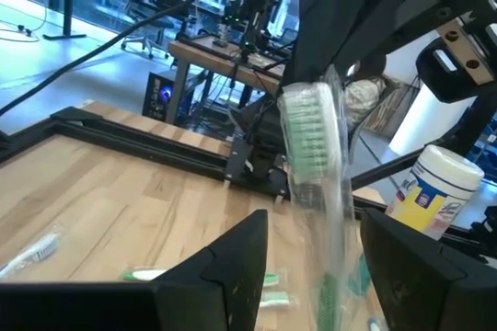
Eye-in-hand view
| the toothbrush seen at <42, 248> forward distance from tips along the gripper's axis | 166 millimetres |
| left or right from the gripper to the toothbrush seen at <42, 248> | left |
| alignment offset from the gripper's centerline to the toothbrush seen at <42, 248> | left by 273 millimetres, down by 131 millimetres |
